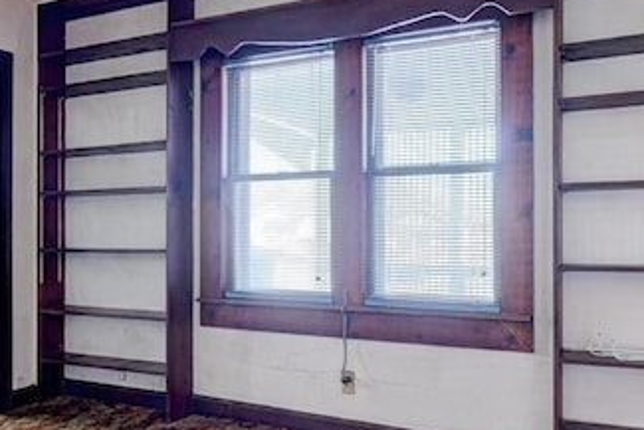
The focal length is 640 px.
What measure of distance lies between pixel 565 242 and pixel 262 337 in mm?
1735

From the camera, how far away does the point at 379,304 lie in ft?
10.6

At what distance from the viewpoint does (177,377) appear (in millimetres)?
3684

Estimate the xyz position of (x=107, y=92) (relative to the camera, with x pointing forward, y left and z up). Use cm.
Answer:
(416, 132, 76)

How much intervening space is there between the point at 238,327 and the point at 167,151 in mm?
1079

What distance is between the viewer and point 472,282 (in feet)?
9.85

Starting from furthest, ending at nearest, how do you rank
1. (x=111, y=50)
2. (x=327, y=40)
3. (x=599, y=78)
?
(x=111, y=50) > (x=327, y=40) > (x=599, y=78)

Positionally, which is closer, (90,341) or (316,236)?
(316,236)

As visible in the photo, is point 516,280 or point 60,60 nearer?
point 516,280

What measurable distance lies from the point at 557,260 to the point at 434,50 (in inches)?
48.7

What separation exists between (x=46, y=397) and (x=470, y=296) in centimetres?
288

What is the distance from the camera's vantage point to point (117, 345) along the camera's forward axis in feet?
13.4

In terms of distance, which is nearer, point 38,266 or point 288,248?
point 288,248

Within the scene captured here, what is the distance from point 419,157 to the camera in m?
3.16

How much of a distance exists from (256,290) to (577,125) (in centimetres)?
194

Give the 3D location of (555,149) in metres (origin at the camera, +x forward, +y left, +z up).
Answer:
(2.53, -0.95, 0.26)

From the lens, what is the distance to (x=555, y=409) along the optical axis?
97.8 inches

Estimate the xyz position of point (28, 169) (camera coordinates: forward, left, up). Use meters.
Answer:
(4.29, 1.86, 0.28)

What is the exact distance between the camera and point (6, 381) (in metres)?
4.03

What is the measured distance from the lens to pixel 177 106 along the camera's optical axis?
12.2 ft

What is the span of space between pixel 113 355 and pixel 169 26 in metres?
2.02

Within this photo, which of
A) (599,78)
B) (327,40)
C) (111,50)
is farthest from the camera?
(111,50)

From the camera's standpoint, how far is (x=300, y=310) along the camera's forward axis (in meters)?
3.46
